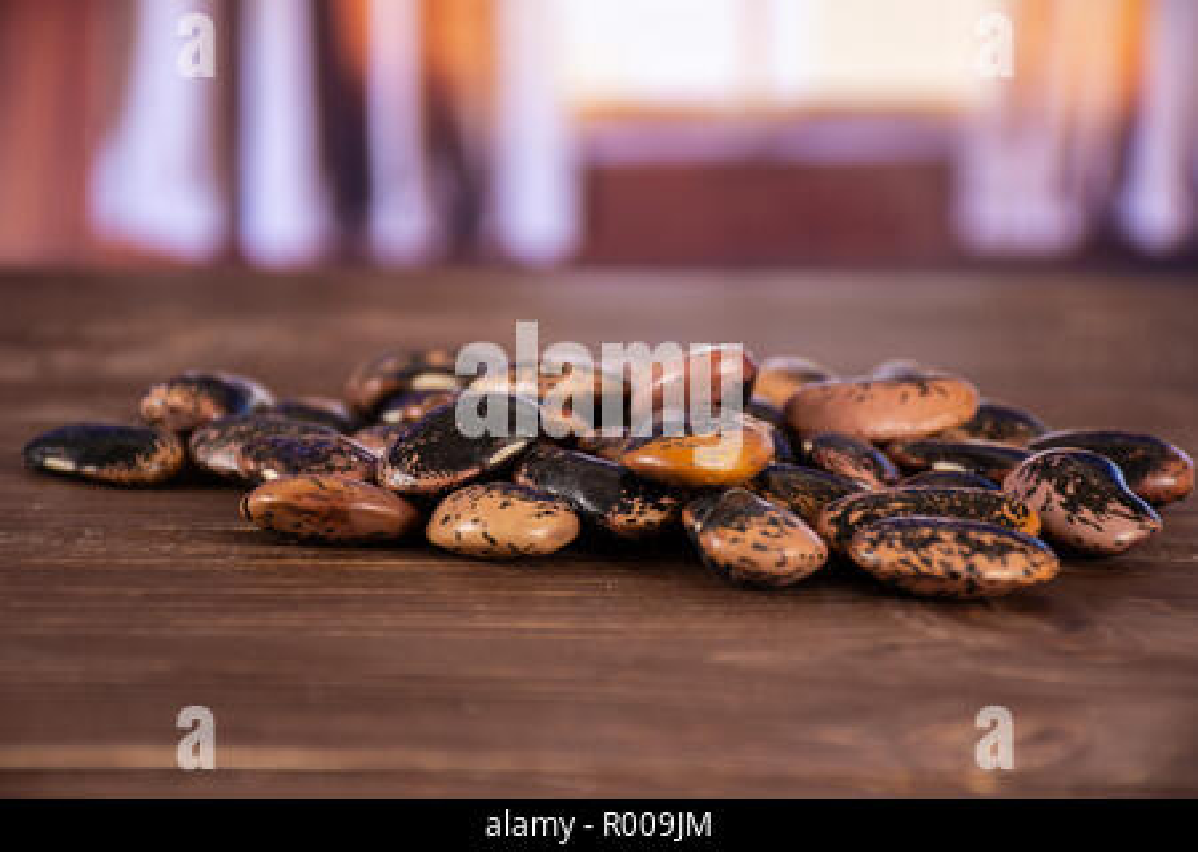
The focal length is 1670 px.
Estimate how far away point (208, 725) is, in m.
0.138
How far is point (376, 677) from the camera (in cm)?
14.5
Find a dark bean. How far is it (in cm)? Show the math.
Pixel: (922, 504)
Edge pixels: (821, 515), (1034, 512)
Size in the image = √((1034 - 821)² + (515 - 512)²) = 213 px
True size ≈ 2.2 cm
Depth = focal length · true size / size in the image = 1670 · 2.2 / 213 = 17.2 cm
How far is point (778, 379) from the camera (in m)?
0.232
